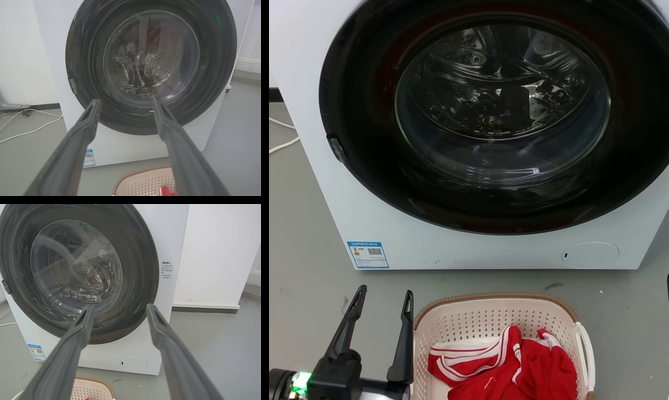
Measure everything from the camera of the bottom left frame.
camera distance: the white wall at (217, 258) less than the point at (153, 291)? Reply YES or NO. NO
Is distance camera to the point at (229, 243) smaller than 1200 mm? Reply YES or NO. YES
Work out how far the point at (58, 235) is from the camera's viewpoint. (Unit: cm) approx. 37.9 cm
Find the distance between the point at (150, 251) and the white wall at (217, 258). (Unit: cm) approx. 77.1 cm
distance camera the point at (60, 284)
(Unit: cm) approx. 48.0 cm
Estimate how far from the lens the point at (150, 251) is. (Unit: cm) approx. 32.4 cm
